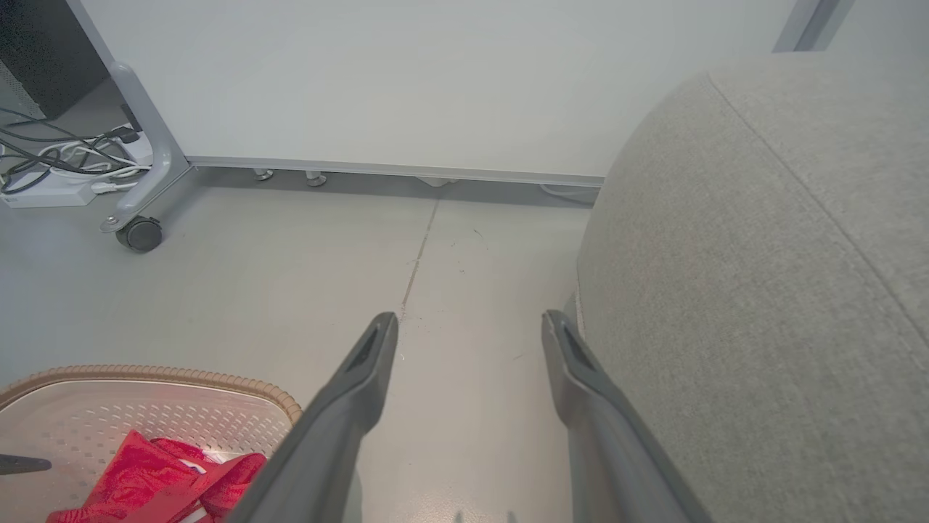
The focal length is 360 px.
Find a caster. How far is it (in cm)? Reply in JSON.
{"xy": [138, 234], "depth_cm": 56.1}
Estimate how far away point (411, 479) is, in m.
0.350
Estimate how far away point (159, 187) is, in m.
0.596
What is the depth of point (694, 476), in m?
0.146
